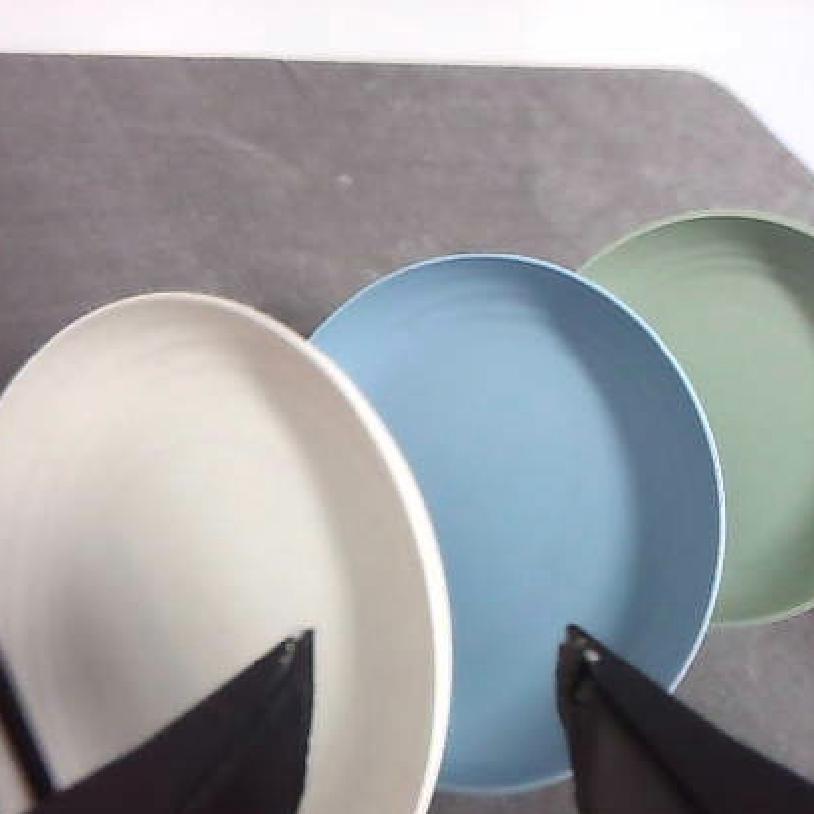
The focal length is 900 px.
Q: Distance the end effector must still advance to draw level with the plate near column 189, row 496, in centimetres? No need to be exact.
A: around 17 centimetres
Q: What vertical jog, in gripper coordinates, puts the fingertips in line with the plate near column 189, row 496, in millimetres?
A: 37 millimetres down
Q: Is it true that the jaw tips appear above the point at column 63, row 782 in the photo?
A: yes
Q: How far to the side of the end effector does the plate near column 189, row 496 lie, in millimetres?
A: 82 millimetres to the left
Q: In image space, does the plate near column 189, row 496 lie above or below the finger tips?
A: above
